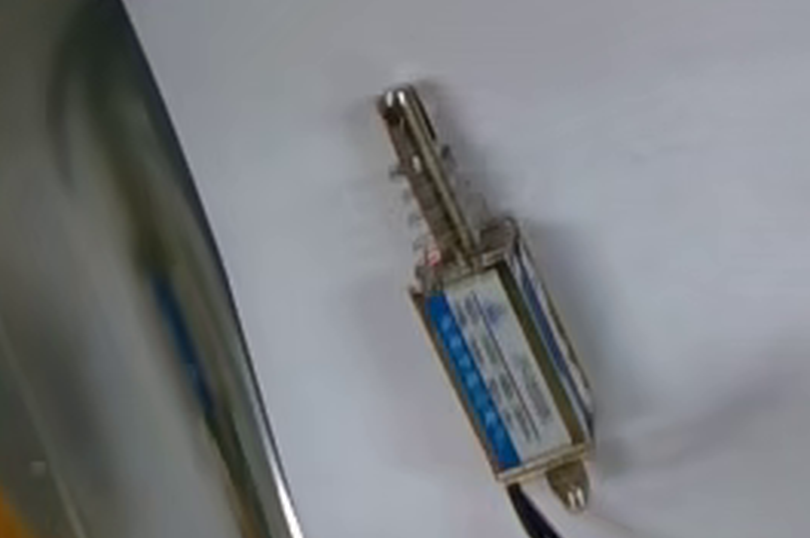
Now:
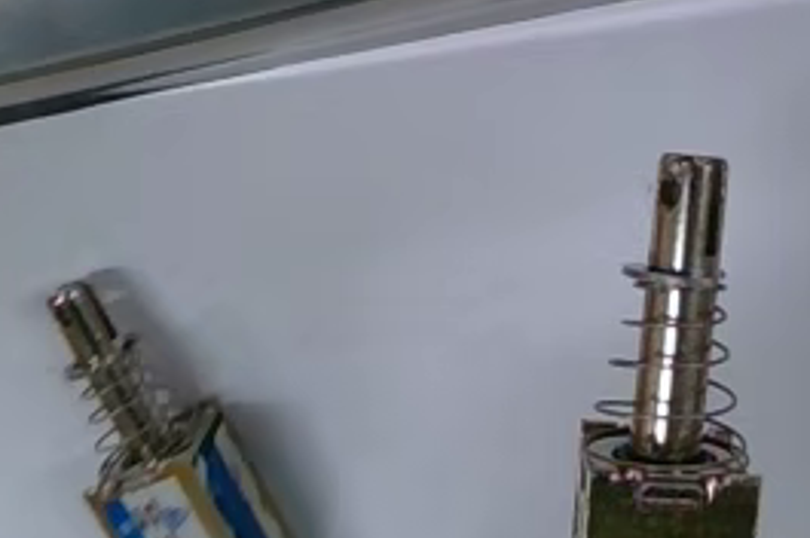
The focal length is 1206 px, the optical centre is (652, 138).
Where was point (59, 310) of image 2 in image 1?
[387, 110]
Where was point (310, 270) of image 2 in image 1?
[611, 88]
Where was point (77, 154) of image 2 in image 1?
out of view
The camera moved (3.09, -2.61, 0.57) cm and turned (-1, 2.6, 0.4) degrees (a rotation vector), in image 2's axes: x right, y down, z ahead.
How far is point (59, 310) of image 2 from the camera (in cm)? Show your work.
In image 1: (387, 110)
Lens distortion: small
Without the rotation = (387, 110) rotated by (1, -2.6, -0.4) degrees = (329, 91)
Parallax in x = 329 − 59 = 270 px
Pixels from centre = 329 − 652 = -323 px
Depth = (focal length × move right − pixels from centre × move ahead) / parallax = (1206 × 3.09 − (-323) × 0.57) / 270 = (3726.54 − (-184.11)) / 270 = 3910.65 / 270 = 14.5 cm
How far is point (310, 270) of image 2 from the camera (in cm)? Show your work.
In image 1: (611, 88)
Lens distortion: small
Without the rotation = (611, 88) rotated by (1, -2.6, -0.4) degrees = (556, 67)
Parallax in x = 556 − 310 = 246 px
Pixels from centre = 556 − 652 = -96 px
Depth = (focal length × move right − pixels from centre × move ahead) / parallax = (1206 × 3.09 − (-96) × 0.57) / 246 = (3726.54 − (-54.72)) / 246 = 3781.26 / 246 = 15.4 cm
